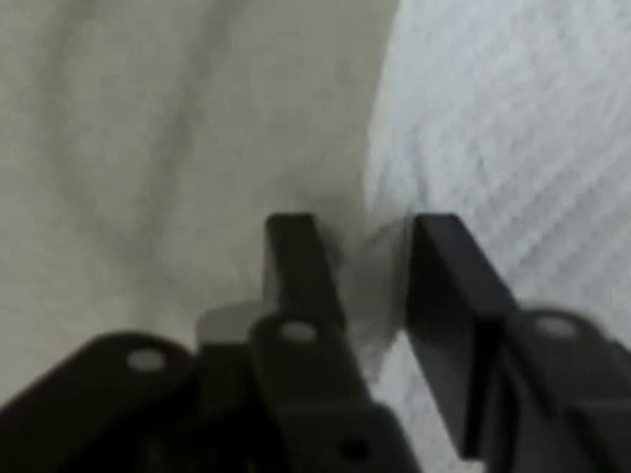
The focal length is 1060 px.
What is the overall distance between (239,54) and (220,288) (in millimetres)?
49

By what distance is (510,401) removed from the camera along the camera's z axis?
0.441ft

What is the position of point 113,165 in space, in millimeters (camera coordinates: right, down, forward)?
(-43, -15, 222)

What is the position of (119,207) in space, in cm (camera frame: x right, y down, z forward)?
(-4.2, -0.6, 22.4)

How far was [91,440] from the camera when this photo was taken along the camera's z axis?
0.345 ft

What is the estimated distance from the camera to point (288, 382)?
0.385 ft

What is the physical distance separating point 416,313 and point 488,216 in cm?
3.7

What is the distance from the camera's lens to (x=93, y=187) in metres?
0.23

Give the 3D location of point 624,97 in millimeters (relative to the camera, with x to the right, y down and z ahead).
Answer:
(57, -26, 207)

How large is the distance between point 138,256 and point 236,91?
0.04 meters

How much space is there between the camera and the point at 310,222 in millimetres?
164

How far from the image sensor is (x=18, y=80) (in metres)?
0.22

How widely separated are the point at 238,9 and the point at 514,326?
0.341ft

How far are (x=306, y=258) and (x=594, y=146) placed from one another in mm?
80

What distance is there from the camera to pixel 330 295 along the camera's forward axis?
0.14 meters

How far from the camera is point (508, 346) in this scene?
133 mm

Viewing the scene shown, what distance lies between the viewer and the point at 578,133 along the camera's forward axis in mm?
207
